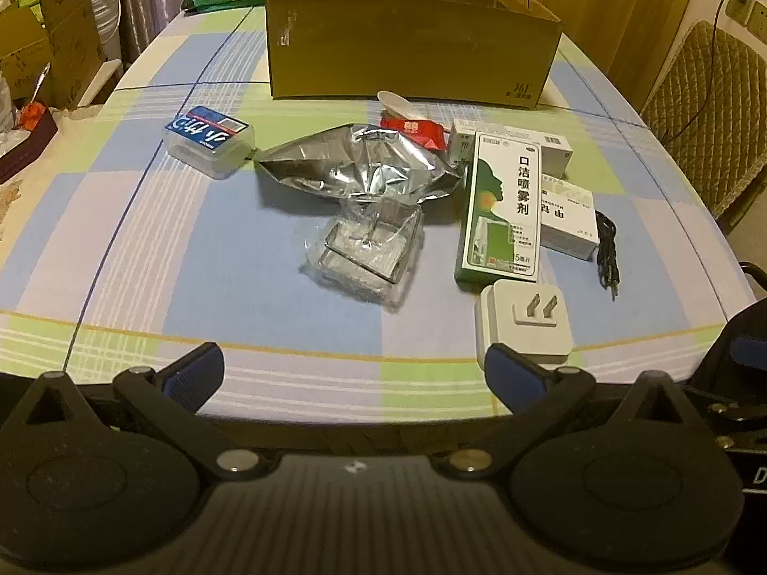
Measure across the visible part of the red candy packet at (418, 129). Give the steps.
Real size ≈ 5.5 cm
Endpoints: (396, 118), (446, 143)
Size in pixels = √((446 − 396)² + (143 − 118)²) = 56 px
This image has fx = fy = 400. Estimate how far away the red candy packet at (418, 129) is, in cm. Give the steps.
Distance from the camera = focal length × real size ÷ size in pixels = 400 × 5.5 ÷ 56 = 39.3 cm
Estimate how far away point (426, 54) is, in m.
0.40
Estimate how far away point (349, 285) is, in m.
0.27
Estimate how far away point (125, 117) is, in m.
0.40
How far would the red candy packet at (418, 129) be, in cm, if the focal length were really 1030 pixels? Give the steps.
Distance from the camera = focal length × real size ÷ size in pixels = 1030 × 5.5 ÷ 56 = 101.2 cm
